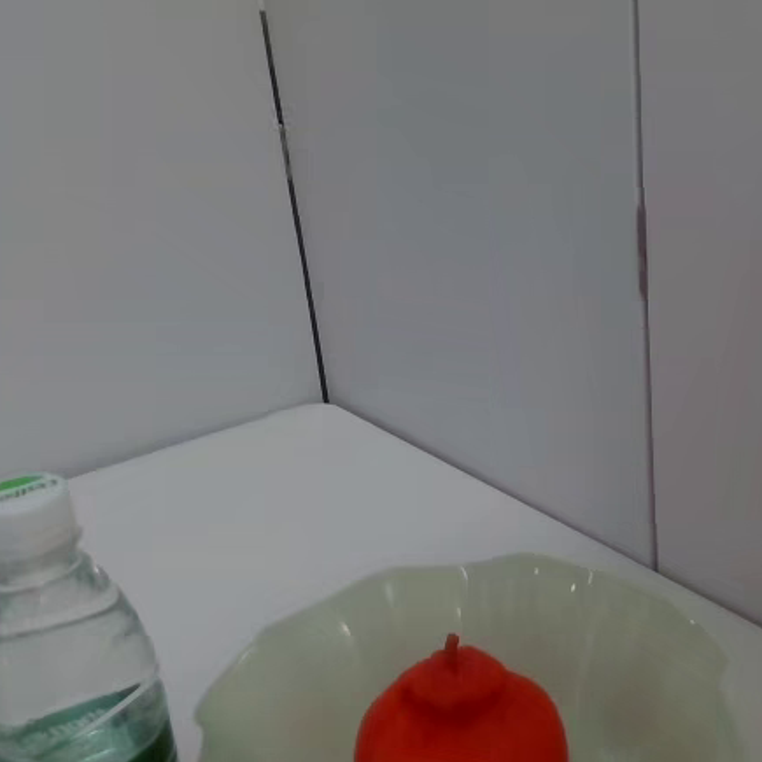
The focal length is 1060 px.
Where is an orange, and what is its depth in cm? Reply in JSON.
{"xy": [459, 740], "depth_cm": 40.5}
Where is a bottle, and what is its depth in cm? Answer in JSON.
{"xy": [65, 682], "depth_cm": 35.3}
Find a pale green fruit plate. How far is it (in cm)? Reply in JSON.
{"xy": [635, 649], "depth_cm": 47.2}
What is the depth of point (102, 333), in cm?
78.3
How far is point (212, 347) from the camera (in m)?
0.836
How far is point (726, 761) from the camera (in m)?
0.390
